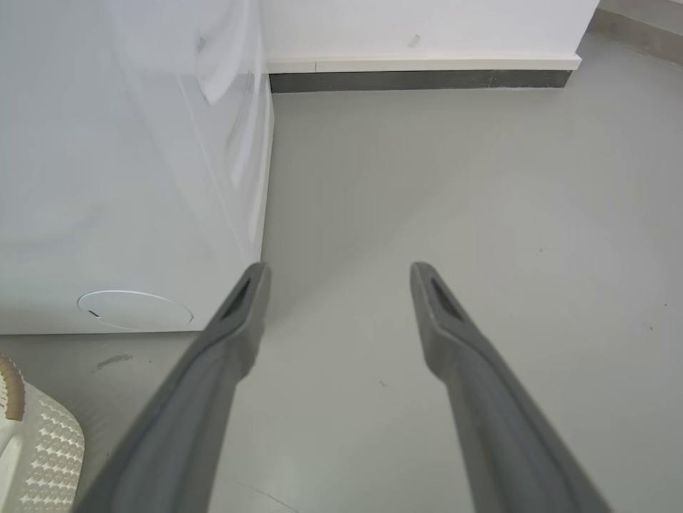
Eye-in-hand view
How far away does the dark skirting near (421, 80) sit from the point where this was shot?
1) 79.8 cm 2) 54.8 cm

1

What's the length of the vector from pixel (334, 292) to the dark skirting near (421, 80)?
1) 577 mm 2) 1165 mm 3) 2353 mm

1

